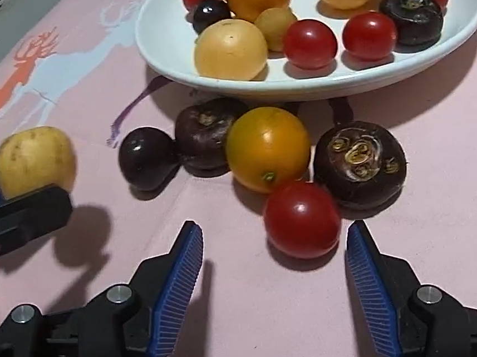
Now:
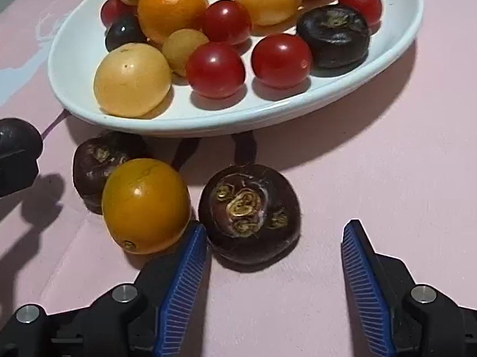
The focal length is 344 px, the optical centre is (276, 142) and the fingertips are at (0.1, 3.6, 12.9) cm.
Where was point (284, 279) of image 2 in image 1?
[393, 224]
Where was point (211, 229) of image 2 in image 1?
[327, 180]
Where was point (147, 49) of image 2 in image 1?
[245, 24]
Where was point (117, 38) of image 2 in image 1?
[204, 18]
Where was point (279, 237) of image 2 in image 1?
[393, 181]
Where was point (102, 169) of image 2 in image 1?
[210, 132]
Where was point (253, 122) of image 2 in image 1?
[351, 86]
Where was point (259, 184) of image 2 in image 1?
[371, 136]
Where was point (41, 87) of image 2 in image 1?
[117, 69]
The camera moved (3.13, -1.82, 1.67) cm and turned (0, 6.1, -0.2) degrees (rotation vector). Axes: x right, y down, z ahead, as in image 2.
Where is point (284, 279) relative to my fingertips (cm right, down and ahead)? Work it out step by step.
In image 1: (393, 224)
Lens distortion: too large to triangulate
Depth ≈ 12.4 cm
Right of the camera ≈ 0.3 cm
Down from the camera ≈ 5.2 cm
Offset = (right, down, depth) − fingertips = (0.3, 5.2, 12.4) − (0.1, 3.6, 12.9) = (0.2, 1.6, -0.5) cm
Would closing now pinch that exact spot? maybe
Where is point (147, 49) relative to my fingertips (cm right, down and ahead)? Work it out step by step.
In image 1: (245, 24)
Lens distortion: too large to triangulate
Depth ≈ 16.5 cm
Right of the camera ≈ -6.7 cm
Down from the camera ≈ -4.8 cm
Offset = (right, down, depth) − fingertips = (-6.7, -4.8, 16.5) − (0.1, 3.6, 12.9) = (-6.8, -8.4, 3.6) cm
Would closing now pinch that exact spot? no
